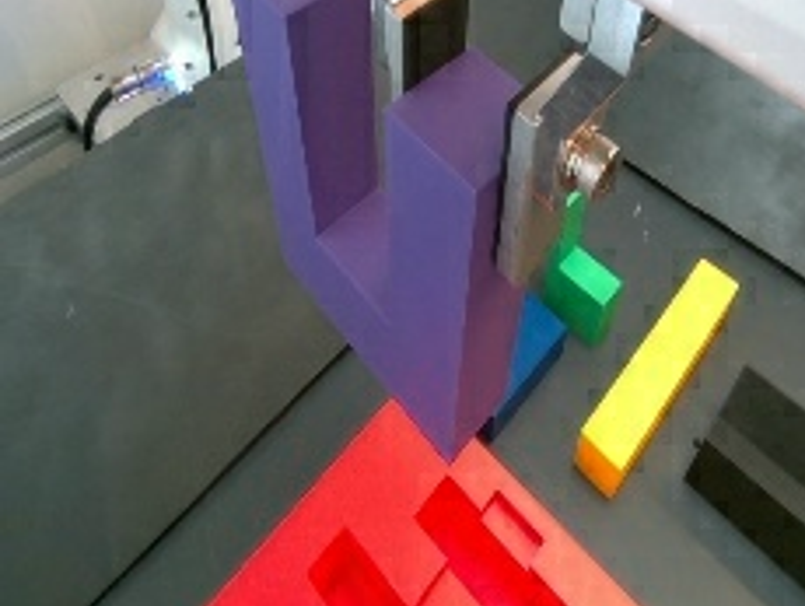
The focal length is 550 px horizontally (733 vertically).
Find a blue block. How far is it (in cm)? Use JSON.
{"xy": [540, 338], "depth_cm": 47.6}
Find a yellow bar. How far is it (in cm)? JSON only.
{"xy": [621, 429], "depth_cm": 42.3}
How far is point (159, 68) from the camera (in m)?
0.61
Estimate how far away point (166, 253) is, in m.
0.42
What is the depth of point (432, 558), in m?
0.35
